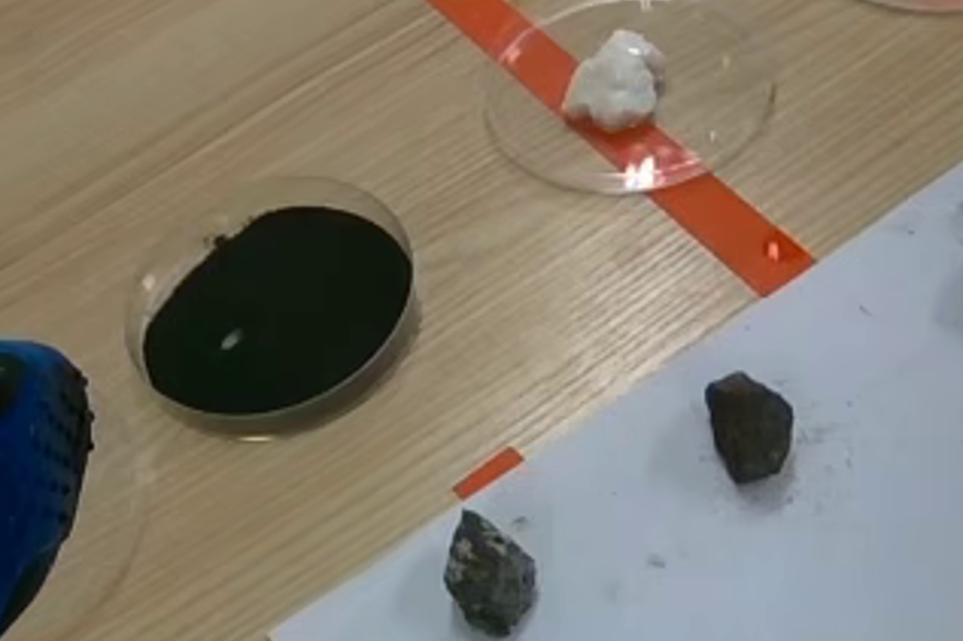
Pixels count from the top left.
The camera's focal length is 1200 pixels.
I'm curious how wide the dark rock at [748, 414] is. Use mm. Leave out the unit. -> 18
